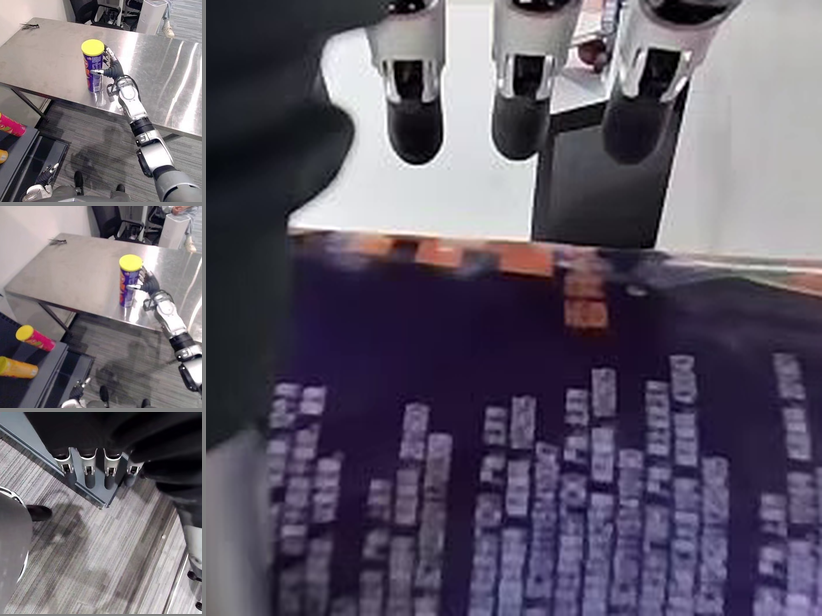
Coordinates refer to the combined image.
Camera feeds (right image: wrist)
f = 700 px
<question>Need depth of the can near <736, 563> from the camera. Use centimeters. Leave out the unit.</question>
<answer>8</answer>
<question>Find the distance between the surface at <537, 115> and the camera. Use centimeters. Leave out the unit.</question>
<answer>21</answer>
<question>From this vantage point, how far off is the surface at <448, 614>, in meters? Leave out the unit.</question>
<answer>0.08</answer>
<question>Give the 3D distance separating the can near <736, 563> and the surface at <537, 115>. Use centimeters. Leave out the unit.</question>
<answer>15</answer>
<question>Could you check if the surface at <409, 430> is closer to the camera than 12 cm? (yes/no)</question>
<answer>Yes.</answer>
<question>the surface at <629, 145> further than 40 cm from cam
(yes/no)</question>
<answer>No.</answer>
